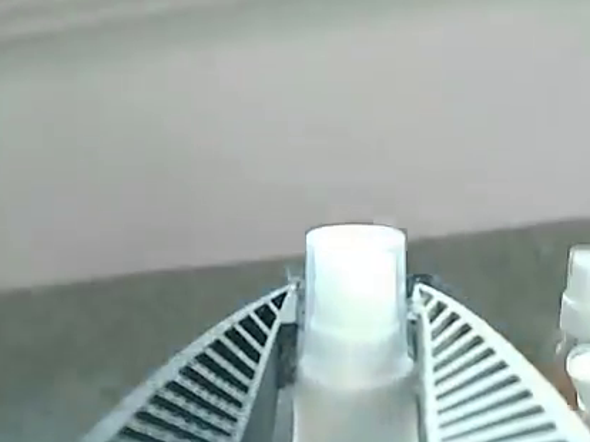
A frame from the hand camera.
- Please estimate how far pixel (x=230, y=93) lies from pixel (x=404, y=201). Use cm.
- about 17.6 centimetres
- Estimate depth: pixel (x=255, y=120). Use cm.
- about 51.9 centimetres
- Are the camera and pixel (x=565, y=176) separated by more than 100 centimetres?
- no
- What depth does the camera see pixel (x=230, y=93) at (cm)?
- about 50.6 centimetres
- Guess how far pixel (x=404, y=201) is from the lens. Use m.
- about 0.558 metres
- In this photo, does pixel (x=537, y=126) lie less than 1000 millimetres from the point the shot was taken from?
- yes
